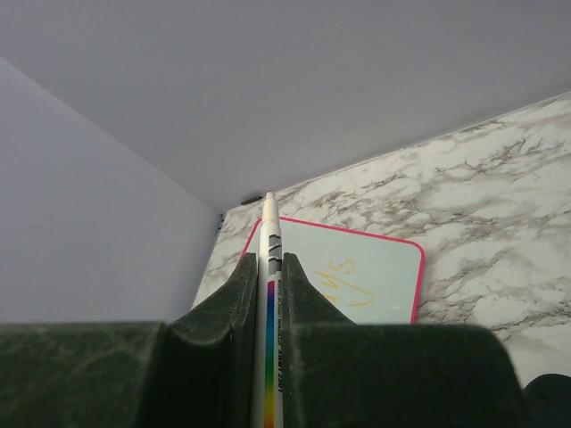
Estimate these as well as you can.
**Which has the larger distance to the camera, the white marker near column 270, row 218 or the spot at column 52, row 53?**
The spot at column 52, row 53

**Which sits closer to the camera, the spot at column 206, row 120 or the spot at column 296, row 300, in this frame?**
The spot at column 296, row 300

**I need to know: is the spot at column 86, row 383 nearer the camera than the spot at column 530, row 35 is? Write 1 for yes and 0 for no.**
1

